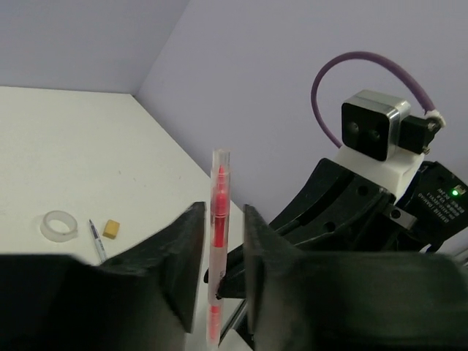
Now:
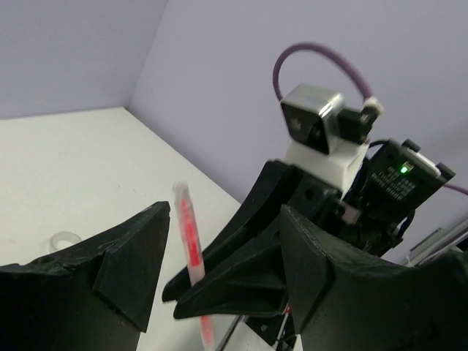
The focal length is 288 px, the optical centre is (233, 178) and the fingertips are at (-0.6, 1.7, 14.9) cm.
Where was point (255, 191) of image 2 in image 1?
[309, 187]
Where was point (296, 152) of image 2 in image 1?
[346, 155]
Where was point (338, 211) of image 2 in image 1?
[391, 214]
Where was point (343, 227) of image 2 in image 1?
[395, 232]
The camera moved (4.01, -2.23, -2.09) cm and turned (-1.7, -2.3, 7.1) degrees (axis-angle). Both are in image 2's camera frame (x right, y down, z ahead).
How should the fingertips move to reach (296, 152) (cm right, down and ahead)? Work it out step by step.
In image 1: (346, 155)
Lens distortion: small
With the camera's turn undone = (346, 155) rotated by (1.7, 2.3, -7.1) degrees = (356, 131)
Disparity in x = 356 - 296 = 60 px
Pixels from centre = 356 - 233 = 123 px
Depth = (focal length * move right - pixels from centre * move ahead) / disparity = (288 * 4.01 - 123 * (-2.09)) / 60 = (1154.88 - (-257.07)) / 60 = 1411.95 / 60 = 23.5 cm
Right of the camera = (x - centre x) * depth / focal length = (296 - 233) * 23.5 / 288 = 5.1 cm
Down from the camera = (y - centre y) * depth / focal length = (152 - 178) * 23.5 / 288 = -2.1 cm
Offset = (right, down, depth) - fingertips = (5.1, -2.1, 23.5) - (-0.6, 1.7, 14.9) = (5.7, -3.8, 8.6) cm
Between the fingers? no
